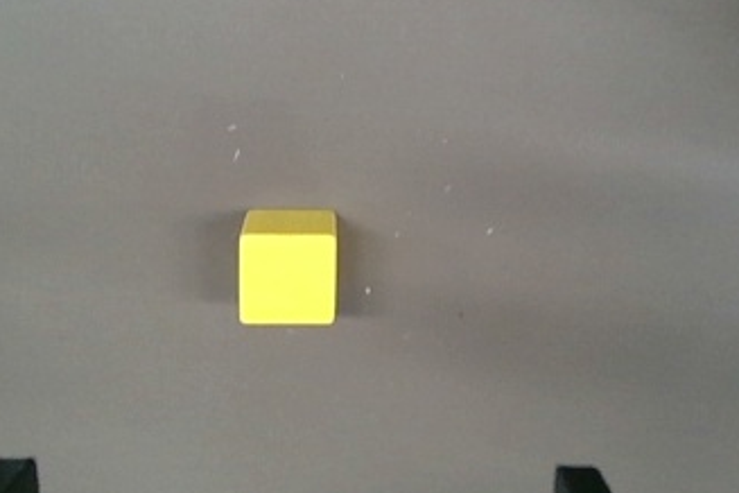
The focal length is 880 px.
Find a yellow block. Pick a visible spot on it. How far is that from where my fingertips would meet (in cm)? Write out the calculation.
Where the fingertips would meet: pixel (305, 487), depth ≈ 16.4 cm
Yellow block: pixel (290, 245), depth ≈ 44.5 cm
Ahead = object depth - fingertip depth = 44.5 - 16.4 = 28.1 cm
Right of the fingertips ≈ -2.6 cm
Down from the fingertips ≈ -2.1 cm
Straight-line distance = sqrt(ahead^2 + right^2 + down^2) = sqrt(28.1^2 + (-2.6)^2 + (-2.1)^2) = 28.3 cm
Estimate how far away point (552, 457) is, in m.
0.53
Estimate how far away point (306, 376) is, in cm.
51.7
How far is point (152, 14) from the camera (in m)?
0.47
